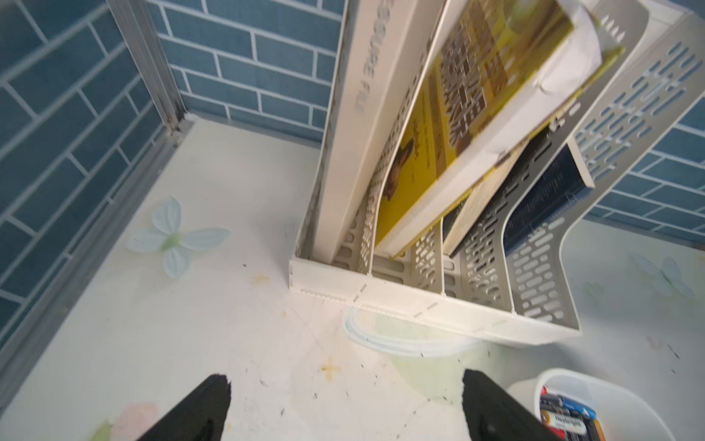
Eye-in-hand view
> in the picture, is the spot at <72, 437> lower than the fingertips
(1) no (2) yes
2
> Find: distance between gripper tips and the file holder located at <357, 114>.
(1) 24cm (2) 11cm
2
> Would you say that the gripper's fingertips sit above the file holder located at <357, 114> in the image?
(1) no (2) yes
1
